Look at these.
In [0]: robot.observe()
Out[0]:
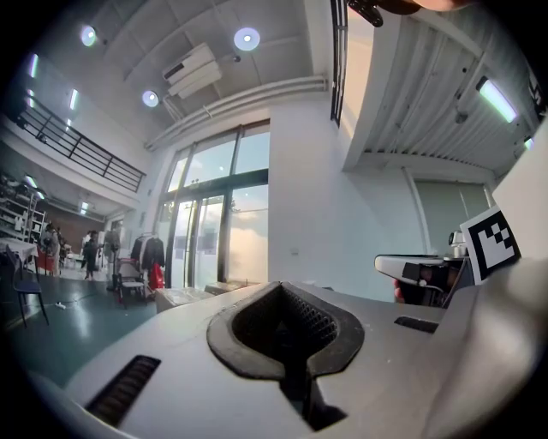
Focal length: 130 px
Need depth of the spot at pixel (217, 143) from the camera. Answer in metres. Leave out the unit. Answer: 3.23
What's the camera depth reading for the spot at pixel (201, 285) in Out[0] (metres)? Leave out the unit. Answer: 2.14
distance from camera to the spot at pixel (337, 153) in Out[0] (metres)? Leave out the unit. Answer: 1.92
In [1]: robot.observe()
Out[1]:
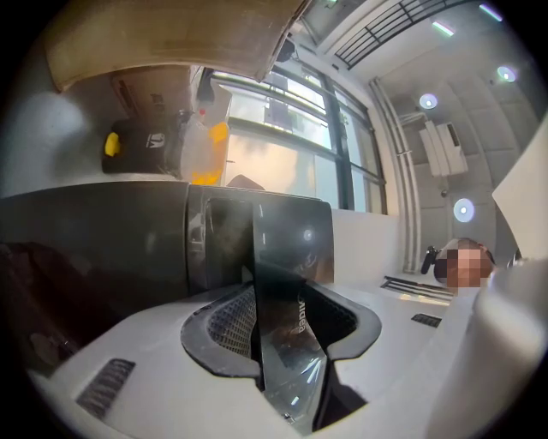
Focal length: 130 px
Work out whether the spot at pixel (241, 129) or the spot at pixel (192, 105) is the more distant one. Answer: spot at pixel (241, 129)
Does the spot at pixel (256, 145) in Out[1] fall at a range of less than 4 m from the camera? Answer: yes
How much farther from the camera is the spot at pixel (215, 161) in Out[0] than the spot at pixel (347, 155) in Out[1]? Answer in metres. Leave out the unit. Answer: 0.97
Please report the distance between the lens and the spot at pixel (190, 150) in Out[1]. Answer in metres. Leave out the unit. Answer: 0.52
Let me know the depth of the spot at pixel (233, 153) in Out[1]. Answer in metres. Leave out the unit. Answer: 1.29
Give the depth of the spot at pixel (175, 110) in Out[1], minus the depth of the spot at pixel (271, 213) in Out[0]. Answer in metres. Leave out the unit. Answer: -1.40
